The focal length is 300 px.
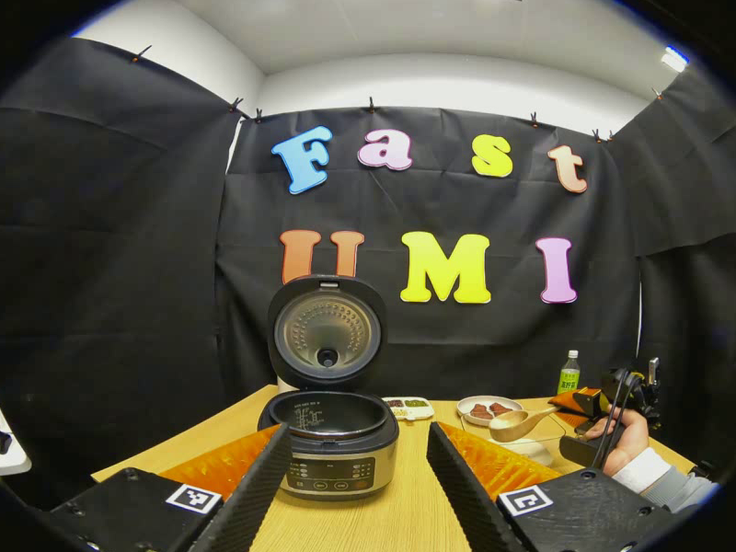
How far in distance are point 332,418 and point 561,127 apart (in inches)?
66.34

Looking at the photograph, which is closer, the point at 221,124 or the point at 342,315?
the point at 342,315

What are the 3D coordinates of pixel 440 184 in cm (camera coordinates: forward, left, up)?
(109.5, -28.3, 41.8)

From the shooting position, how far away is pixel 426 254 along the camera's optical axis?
108.3 cm

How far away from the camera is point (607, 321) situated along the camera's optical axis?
893 mm

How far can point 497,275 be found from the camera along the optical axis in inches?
40.89

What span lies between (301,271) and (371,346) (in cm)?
60.7

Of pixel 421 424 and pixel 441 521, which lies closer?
pixel 441 521

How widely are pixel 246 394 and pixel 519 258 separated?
48.62 inches

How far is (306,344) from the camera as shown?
0.521 meters

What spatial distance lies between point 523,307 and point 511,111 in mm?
1074

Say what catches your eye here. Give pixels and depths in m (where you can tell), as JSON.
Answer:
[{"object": "rice cooker", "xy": [329, 445], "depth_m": 0.324}, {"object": "table", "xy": [383, 528]}]

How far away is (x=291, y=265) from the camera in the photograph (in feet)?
3.502

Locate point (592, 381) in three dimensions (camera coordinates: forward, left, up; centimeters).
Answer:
(86.7, -92.7, -46.2)

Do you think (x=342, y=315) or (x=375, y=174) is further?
(x=375, y=174)

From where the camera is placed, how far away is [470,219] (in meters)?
1.080

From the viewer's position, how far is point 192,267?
0.937m

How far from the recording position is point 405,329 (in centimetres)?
103.9
